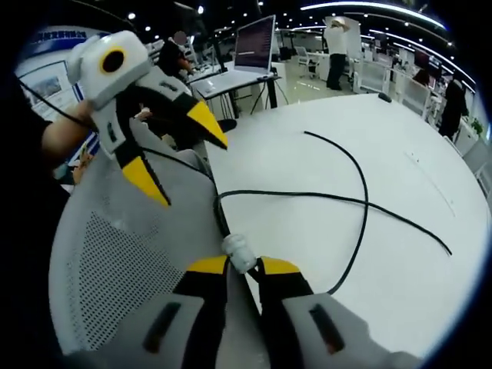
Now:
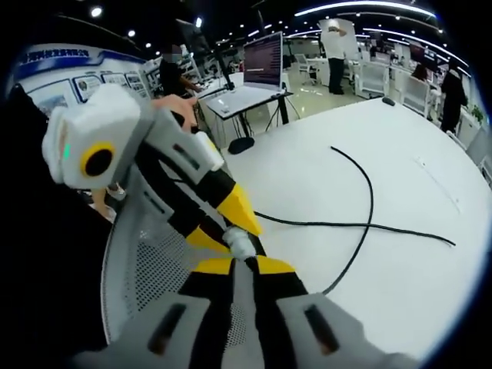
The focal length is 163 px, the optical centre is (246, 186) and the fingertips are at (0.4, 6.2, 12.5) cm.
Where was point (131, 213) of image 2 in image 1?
[90, 175]
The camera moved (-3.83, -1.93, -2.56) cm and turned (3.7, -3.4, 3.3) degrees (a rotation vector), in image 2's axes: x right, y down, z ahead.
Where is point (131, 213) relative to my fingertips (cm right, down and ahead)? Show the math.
Match in image 1: (90, 175)
Lens distortion: too large to triangulate
Estimated depth: about 16.1 cm
Right of the camera: about -14.1 cm
Down from the camera: about 3.3 cm
From the fingertips = (right, down, depth) - fingertips = (-14.1, 3.3, 16.1) - (0.4, 6.2, 12.5) = (-14.5, -2.9, 3.6) cm
Would closing now pinch that exact spot? no
